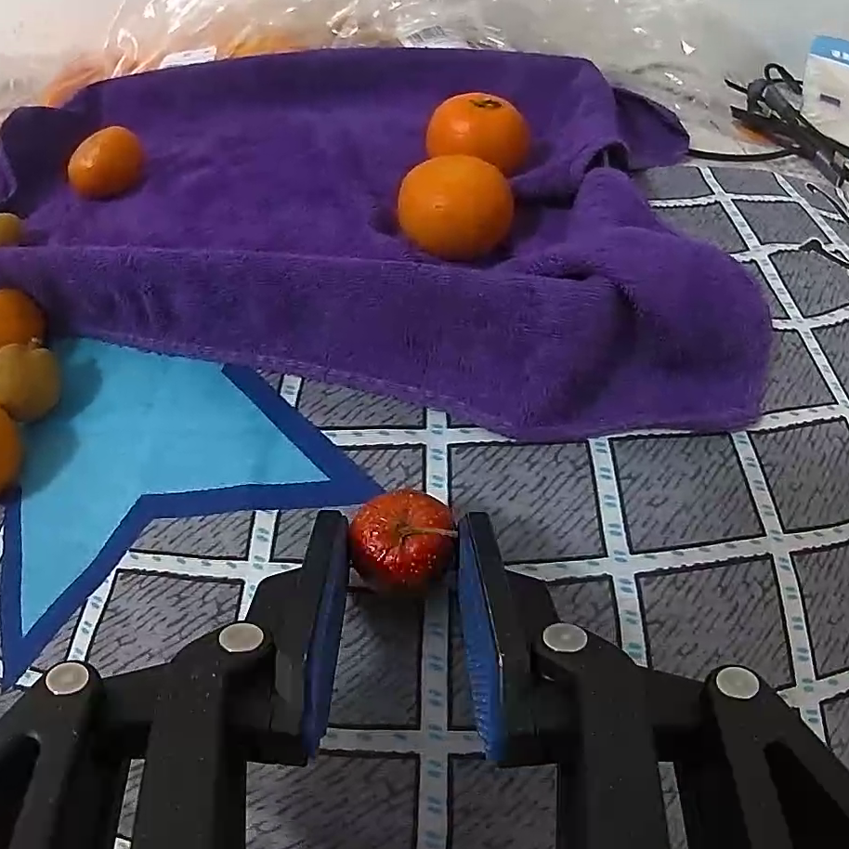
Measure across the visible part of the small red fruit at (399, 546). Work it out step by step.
Real size ≈ 2.1 cm
Edges: (392, 590), (409, 489)
Size in pixels = √((409 - 392)² + (590 - 489)²) = 102 px
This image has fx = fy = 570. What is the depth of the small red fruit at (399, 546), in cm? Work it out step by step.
Depth = focal length · real size / size in pixels = 570 · 2.1 / 102 = 11.7 cm
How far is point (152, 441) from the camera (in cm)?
15.7
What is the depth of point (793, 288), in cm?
17.4
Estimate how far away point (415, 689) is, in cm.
10.5
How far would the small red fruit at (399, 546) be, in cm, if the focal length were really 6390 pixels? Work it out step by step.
Depth = focal length · real size / size in pixels = 6390 · 2.1 / 102 = 131.6 cm
